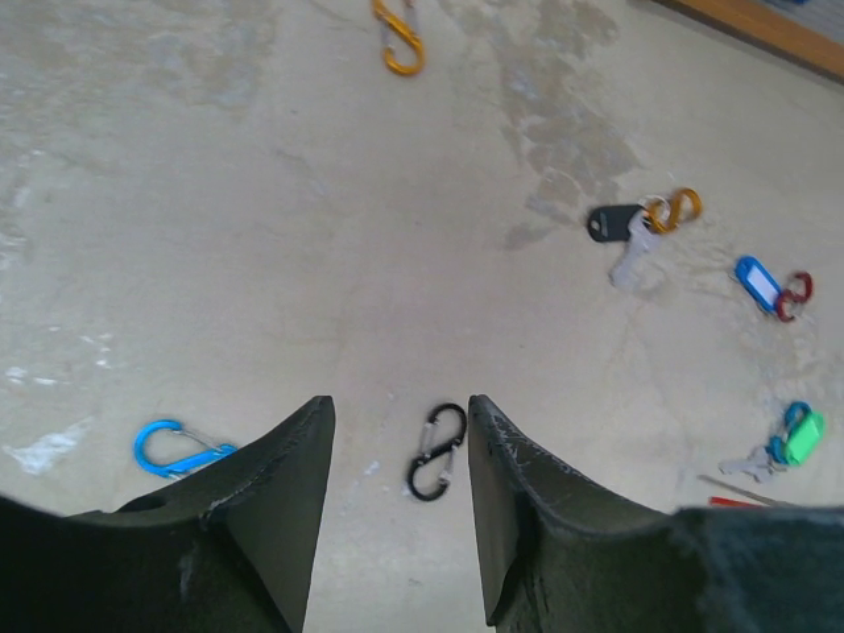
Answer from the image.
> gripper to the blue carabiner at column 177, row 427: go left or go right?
left
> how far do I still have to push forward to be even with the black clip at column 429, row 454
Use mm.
46mm
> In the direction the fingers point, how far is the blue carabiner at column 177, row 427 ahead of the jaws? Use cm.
3.4cm
